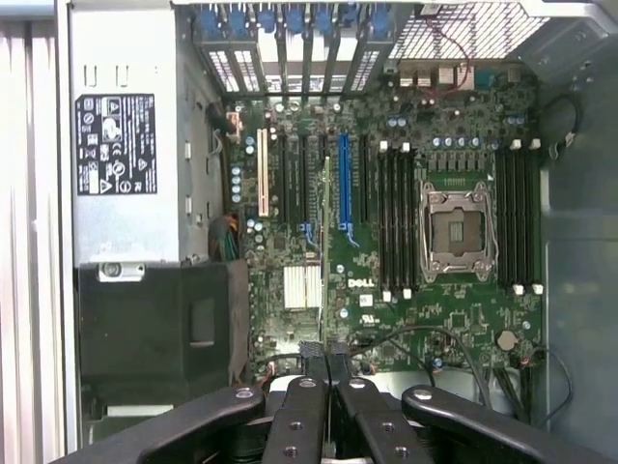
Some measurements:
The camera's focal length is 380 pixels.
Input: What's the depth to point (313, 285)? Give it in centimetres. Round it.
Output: That's 38 cm.
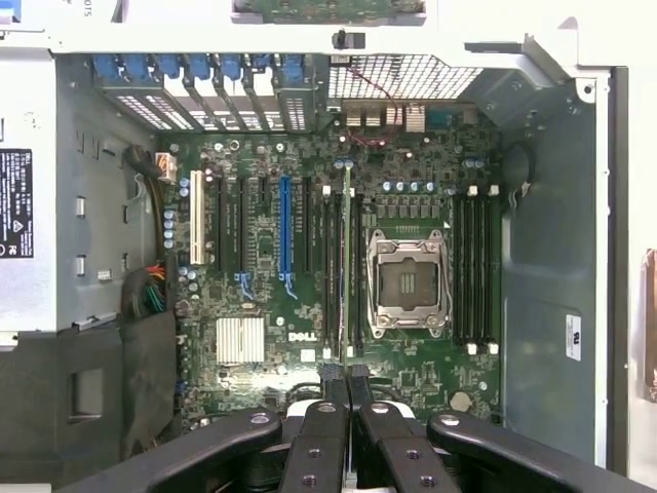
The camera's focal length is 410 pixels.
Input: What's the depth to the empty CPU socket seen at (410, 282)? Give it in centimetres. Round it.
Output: That's 39 cm.
